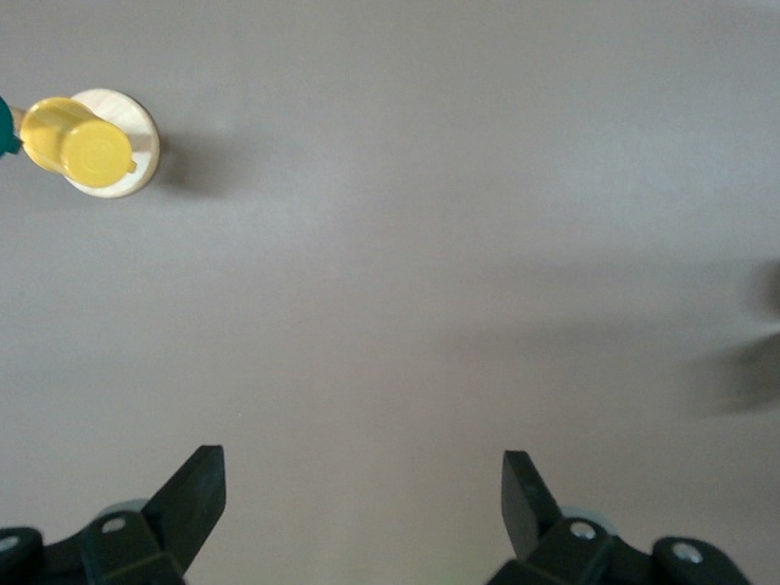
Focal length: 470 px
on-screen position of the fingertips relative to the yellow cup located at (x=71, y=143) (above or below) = Below.
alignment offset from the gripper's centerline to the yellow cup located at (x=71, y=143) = 29.0 centimetres left / 18.1 centimetres up.
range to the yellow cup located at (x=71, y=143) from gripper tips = 44.6 centimetres.
